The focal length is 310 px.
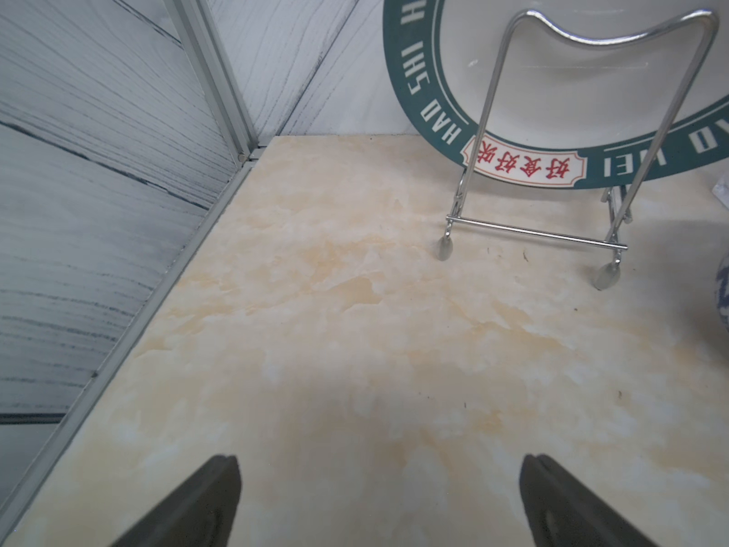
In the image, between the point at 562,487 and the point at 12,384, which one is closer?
the point at 562,487

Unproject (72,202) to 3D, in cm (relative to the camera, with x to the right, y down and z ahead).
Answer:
(-22.6, -5.1, 24.5)

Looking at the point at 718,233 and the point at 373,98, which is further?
the point at 373,98

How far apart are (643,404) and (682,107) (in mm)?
144

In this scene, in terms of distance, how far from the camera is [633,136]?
18.1 cm

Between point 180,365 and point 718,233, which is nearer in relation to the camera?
point 180,365

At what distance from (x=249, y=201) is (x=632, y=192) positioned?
1.019ft

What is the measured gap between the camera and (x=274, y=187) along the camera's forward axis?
32.9 centimetres

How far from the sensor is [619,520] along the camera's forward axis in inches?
2.45

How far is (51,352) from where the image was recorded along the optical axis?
0.753ft

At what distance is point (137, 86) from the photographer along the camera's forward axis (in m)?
0.298

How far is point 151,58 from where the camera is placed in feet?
1.023

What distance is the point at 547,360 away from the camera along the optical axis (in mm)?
183

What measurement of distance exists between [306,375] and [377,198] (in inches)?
6.84

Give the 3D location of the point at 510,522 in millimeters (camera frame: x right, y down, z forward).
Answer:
(68, 110, 137)

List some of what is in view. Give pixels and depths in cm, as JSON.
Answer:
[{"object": "green-rimmed plate", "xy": [412, 86], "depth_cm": 18.5}]

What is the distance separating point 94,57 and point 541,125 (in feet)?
1.137

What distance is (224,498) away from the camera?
8.3cm
